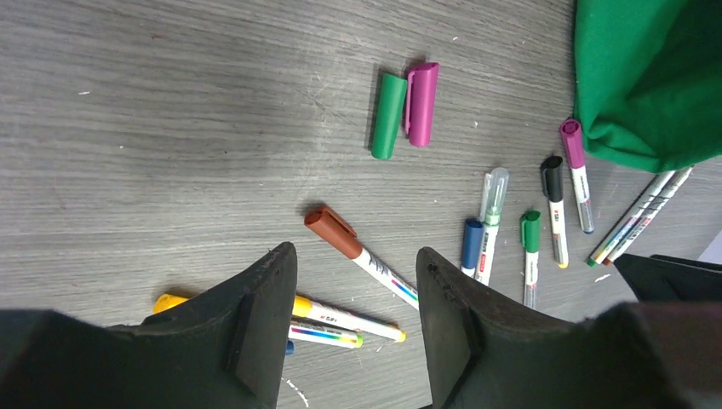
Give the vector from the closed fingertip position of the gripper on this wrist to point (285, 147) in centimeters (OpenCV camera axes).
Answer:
(-3.3, -4.5, 2.2)

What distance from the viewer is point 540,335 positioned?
0.149ft

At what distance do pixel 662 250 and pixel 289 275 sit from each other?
546mm

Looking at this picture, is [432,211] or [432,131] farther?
[432,211]

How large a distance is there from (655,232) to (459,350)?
0.482m

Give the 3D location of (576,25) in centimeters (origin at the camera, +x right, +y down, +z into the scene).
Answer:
(12.1, -10.1, 20.3)

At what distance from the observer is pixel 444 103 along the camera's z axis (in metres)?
0.199

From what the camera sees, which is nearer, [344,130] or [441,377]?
[441,377]

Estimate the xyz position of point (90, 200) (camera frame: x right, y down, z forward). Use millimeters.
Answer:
(-108, -3, 146)

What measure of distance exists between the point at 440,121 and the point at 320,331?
5.88 inches

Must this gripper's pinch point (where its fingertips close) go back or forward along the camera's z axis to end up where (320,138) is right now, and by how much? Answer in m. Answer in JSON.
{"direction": "forward", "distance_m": 0.028}

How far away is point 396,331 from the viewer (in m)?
0.277

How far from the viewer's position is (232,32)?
13.8 centimetres

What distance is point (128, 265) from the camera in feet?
0.546

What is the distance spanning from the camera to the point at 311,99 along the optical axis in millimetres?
165

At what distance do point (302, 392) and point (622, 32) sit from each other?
316 millimetres

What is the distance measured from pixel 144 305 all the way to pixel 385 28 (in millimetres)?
175

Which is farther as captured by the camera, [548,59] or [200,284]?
[548,59]

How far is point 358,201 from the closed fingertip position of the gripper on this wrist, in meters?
0.061

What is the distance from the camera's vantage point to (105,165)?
142 millimetres

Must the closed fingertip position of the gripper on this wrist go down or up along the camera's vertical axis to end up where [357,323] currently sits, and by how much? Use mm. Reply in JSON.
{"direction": "down", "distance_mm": 61}

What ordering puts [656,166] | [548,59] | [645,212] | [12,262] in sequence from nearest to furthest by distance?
[12,262], [548,59], [656,166], [645,212]

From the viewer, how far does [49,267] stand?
0.151 metres

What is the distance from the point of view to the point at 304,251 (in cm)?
20.8

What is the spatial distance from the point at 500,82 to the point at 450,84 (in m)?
0.035

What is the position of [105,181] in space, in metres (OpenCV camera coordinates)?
(-0.101, -0.010, 0.144)

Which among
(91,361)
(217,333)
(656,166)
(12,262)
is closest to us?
(91,361)
